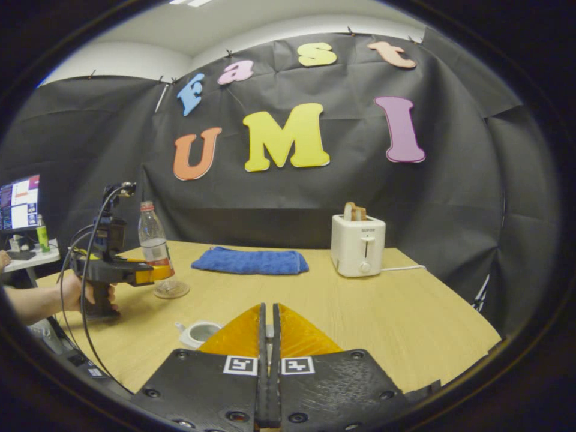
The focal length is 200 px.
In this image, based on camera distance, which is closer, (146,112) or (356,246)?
(356,246)

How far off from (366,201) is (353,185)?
0.077 meters

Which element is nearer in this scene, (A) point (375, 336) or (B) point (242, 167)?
(A) point (375, 336)

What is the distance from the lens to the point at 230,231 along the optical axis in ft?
2.656

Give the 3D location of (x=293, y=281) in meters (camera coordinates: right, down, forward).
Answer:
(0.017, 0.189, 0.467)

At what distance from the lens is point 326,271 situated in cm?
52.2

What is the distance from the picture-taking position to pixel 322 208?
0.687m

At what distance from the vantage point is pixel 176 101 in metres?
0.920

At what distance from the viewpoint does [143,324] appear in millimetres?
213

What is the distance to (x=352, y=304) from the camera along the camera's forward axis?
33.5 centimetres

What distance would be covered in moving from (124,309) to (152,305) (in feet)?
0.231

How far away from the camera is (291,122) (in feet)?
2.281

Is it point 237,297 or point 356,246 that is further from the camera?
point 356,246

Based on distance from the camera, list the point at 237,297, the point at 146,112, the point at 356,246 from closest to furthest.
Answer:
the point at 237,297 < the point at 356,246 < the point at 146,112

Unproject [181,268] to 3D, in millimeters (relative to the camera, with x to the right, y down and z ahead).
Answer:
(-333, 187, 515)

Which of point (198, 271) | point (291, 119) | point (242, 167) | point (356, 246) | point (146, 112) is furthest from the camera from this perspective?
point (146, 112)

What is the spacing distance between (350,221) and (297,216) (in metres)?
0.262

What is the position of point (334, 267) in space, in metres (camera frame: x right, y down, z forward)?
(0.142, 0.175, 0.546)

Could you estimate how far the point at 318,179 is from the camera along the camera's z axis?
68.3 cm

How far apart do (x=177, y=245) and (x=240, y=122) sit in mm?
728

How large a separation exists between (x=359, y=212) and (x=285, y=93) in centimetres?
67.2

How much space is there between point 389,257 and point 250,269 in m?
0.466

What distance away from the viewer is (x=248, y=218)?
778 mm
